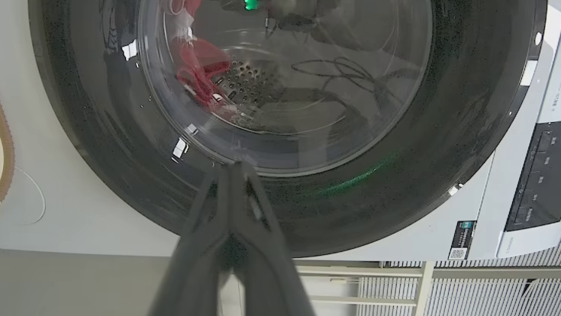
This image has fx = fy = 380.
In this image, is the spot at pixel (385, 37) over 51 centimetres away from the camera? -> Nope
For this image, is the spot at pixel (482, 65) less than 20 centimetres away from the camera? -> Nope
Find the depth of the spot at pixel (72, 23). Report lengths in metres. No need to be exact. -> ~0.31 metres
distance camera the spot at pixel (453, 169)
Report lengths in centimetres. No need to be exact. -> ~38 centimetres
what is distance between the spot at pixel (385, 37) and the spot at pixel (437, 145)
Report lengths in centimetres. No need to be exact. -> ~12 centimetres
